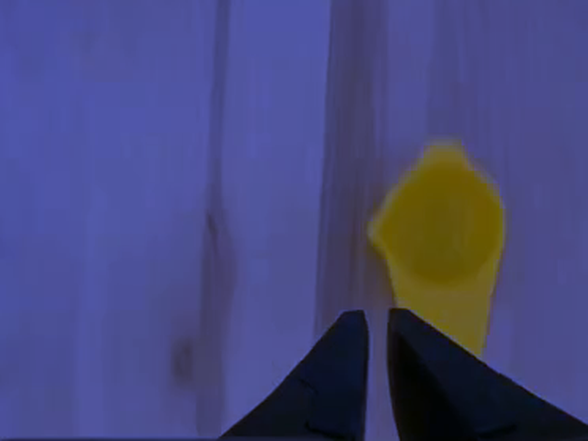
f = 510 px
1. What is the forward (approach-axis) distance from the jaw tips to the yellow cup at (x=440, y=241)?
roughly 99 millimeters
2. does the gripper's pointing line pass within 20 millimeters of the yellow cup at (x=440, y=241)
no
